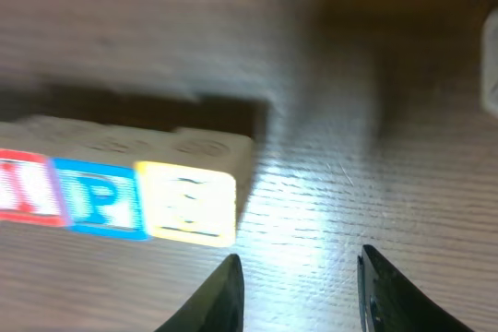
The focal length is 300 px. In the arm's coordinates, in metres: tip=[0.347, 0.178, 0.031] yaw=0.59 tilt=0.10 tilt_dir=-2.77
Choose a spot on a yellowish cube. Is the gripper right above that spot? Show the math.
Yellowish cube: pixel (189, 203)
Where the gripper would land: (301, 208)
Offset right in the picture ≈ -0.035 m
Offset up in the picture ≈ 0.020 m
Picture right, in the arm's axes = (cos(yaw), sin(yaw)) = (cos(0.59), sin(0.59)) = (0.831, 0.556)
Picture up, in the arm's axes = (-sin(yaw), cos(yaw)) = (-0.556, 0.831)
Move = offset right · picture right + offset up · picture up = -0.035 · (0.831, 0.556) + 0.020 · (-0.556, 0.831) = (-0.040, -0.003) m
Target = tip + move = (0.347, 0.178) + (-0.040, -0.003) = (0.307, 0.175) m
Distance to move = √((-0.040)² + (-0.003)²) = 0.040 m
Lined up (within 0.02 m)? 0.040 ≥ 0.02, so no
